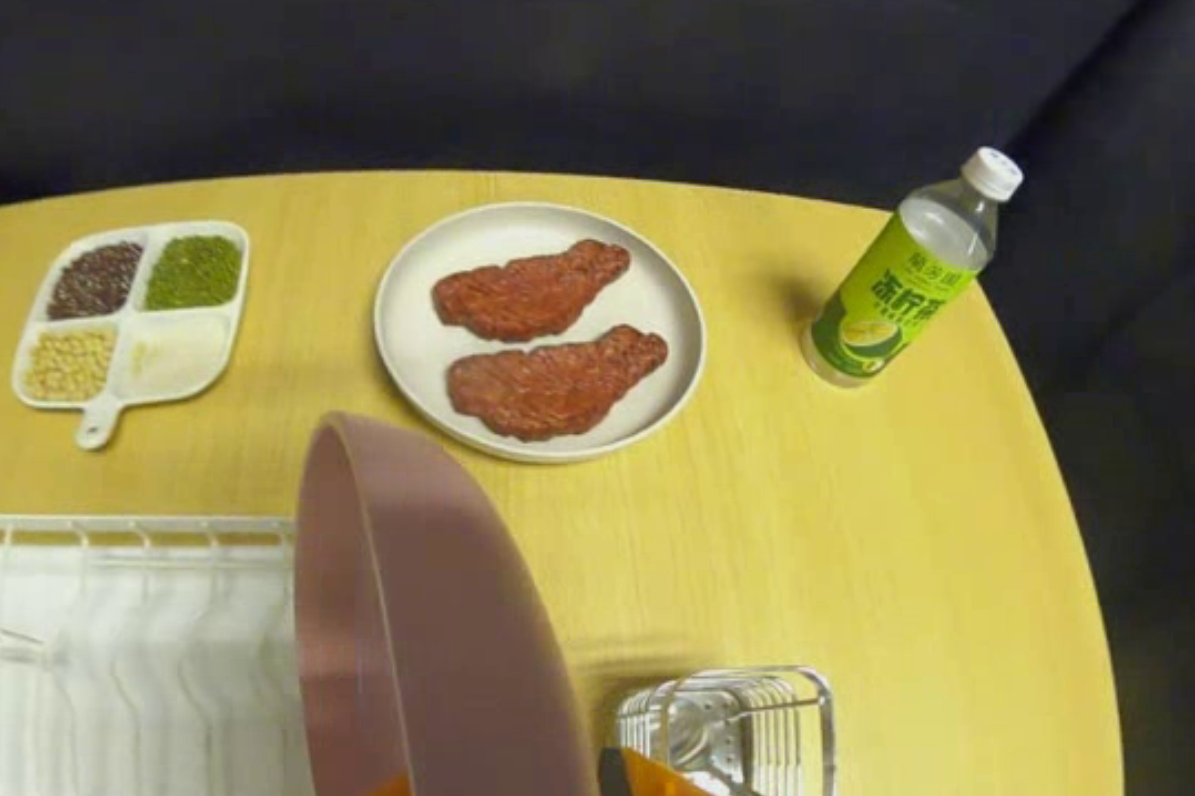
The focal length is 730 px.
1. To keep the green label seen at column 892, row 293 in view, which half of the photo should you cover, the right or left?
left
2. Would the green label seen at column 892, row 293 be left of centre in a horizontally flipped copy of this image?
yes
